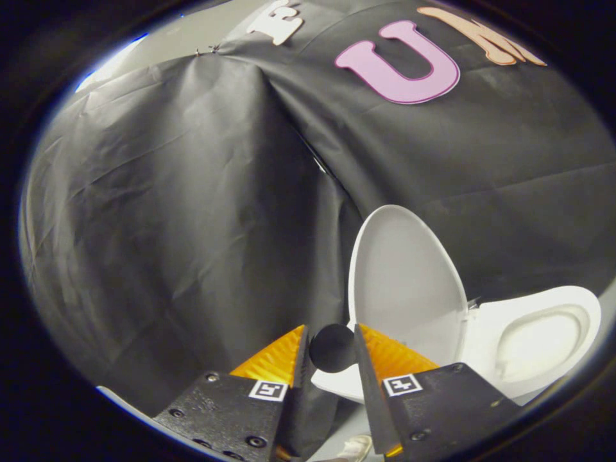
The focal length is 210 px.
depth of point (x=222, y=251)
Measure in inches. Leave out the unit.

14.2

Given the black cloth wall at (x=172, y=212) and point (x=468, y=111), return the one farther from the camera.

black cloth wall at (x=172, y=212)

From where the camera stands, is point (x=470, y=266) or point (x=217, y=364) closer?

point (x=217, y=364)

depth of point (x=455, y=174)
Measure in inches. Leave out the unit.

12.1

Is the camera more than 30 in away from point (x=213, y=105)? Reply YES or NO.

NO

